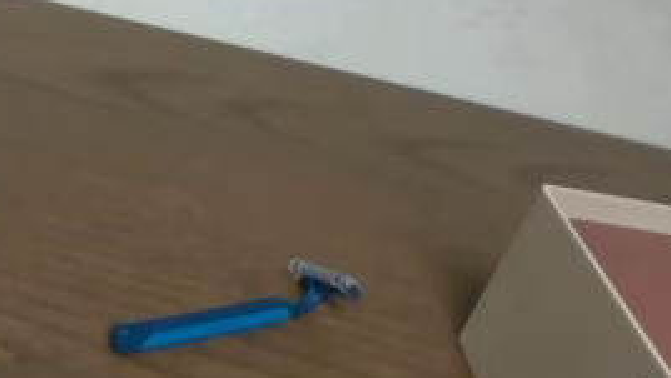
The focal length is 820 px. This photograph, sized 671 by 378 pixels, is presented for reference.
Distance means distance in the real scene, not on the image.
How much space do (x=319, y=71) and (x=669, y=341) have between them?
1.017 feet

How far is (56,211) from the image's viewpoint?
0.383 meters

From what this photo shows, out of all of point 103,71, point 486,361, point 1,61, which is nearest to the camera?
point 486,361

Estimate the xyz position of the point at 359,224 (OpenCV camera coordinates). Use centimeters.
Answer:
(1.1, 1.9, 46.2)

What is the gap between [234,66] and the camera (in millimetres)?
584

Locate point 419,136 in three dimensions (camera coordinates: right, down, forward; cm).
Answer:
(5.6, -3.7, 58.4)

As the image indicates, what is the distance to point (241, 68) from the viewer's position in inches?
22.99

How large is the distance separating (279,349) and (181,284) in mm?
55

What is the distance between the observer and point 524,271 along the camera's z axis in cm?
35.2

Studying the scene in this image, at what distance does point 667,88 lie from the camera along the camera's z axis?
0.681 metres

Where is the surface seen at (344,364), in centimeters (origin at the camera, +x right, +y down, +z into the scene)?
(0.2, 7.7, 36.5)

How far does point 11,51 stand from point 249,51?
0.184m

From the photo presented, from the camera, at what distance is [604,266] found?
38.6cm

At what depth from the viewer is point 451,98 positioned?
65.5cm

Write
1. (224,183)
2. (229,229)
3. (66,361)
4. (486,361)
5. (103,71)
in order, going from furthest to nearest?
(103,71)
(224,183)
(229,229)
(486,361)
(66,361)

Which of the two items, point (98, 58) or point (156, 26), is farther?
point (156, 26)

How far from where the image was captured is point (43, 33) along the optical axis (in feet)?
1.743

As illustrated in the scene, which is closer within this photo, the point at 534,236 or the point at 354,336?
the point at 534,236

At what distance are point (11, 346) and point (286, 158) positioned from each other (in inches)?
9.01

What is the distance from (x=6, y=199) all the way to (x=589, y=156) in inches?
17.41

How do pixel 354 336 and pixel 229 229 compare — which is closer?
pixel 354 336

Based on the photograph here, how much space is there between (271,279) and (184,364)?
0.253 ft

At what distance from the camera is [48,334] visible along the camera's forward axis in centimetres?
31.8
